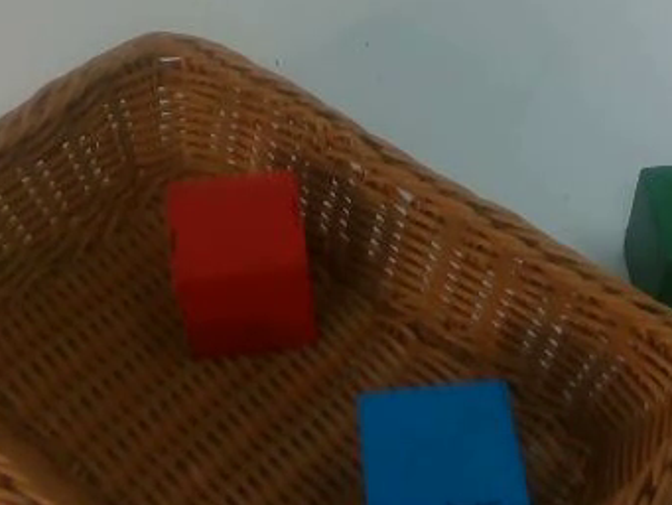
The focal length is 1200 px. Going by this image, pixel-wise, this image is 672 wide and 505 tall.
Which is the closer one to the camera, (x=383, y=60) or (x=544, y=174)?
(x=544, y=174)

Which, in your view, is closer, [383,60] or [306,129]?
[306,129]

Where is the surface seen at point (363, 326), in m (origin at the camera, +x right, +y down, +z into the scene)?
(0.011, 0.030, 0.481)

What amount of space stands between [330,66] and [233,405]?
0.206 m

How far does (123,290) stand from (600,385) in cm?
19.6

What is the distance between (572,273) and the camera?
0.425 meters

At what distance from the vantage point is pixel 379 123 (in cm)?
56.7

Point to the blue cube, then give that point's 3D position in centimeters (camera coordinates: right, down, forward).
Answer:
[444, 482], at (3.4, 7.1, 37.4)

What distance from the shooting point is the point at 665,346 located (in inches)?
15.89

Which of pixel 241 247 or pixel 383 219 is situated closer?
pixel 241 247

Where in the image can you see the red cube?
[241, 261]

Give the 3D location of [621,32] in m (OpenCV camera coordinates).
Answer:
(0.143, -0.110, 0.603)

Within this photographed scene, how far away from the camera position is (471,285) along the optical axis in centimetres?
45.5

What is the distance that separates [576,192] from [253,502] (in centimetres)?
20.6

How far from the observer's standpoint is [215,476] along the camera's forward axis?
0.439 metres

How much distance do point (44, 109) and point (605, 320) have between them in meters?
0.238

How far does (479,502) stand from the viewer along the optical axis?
0.368 metres

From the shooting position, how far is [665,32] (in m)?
0.602

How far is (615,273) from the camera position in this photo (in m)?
0.503
